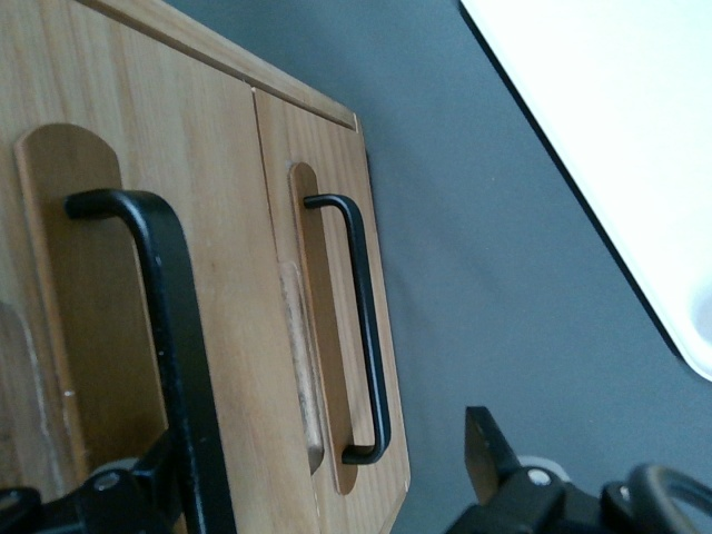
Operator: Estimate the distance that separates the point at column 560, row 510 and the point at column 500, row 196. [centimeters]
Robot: Looks like 28.9 centimeters.
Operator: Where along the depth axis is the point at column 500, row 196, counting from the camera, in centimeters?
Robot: I'd say 34.5 centimeters.
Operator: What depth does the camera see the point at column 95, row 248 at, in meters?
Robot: Roughly 0.132 meters.
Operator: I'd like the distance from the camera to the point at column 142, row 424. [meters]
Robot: About 0.140 meters.
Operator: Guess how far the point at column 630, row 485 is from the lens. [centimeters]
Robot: 9.0 centimeters, roughly.
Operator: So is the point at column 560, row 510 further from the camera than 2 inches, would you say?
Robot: yes
